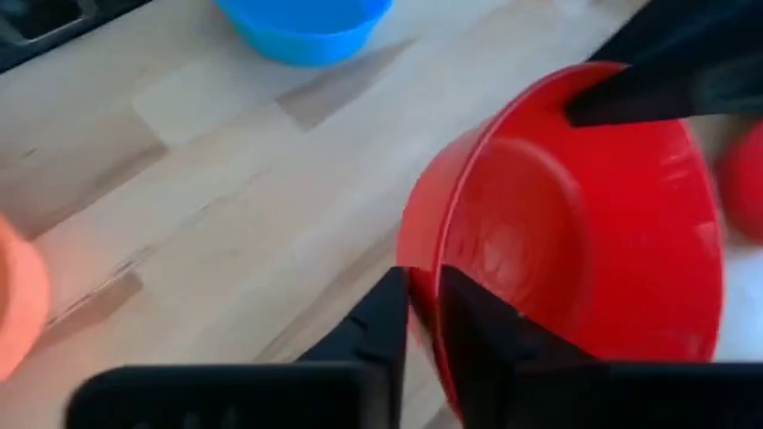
Prompt: Give the lateral move that would center the gripper on the orange bowl @ (25, 284). Measure in centimetres.
Response: 16.8 cm left

Prompt: The red mini bowl @ (565, 210): nearer than 11 cm to the end effector's fingertips?
Response: yep

Prompt: Work out how much the end effector should move sideways and vertically to point at the blue bowl @ (298, 22). Measure in centimetres.
Response: 7.5 cm left / 8.8 cm up

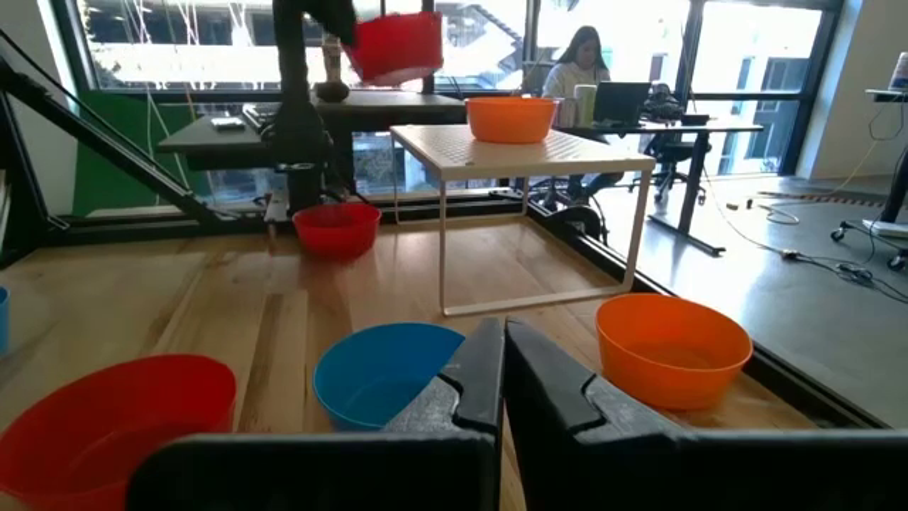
Prompt: Give the lateral move that would center the gripper on the small red round plastic bowl @ (77, 444). Measure in centimetres.
Response: 25.8 cm left

Prompt: The blue bowl @ (379, 366): nearer than 60 cm to the end effector's fingertips?
Response: yep

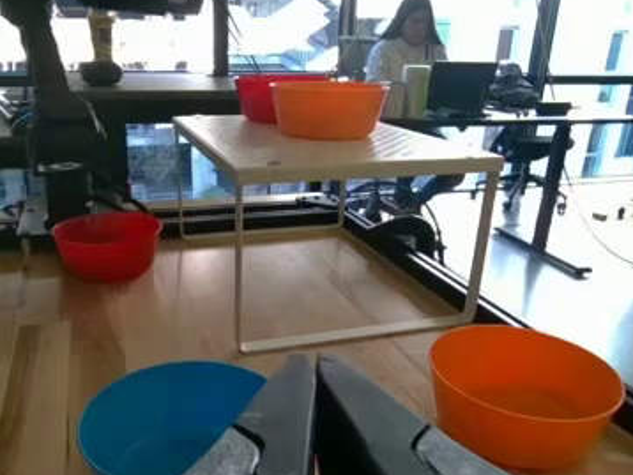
Prompt: Give the lateral move that would center the gripper on the blue bowl @ (160, 415). Measure in centimetres.
Response: 7.8 cm left

Prompt: The orange bowl @ (529, 401): nearer than 20 cm to the end effector's fingertips?
Response: nope

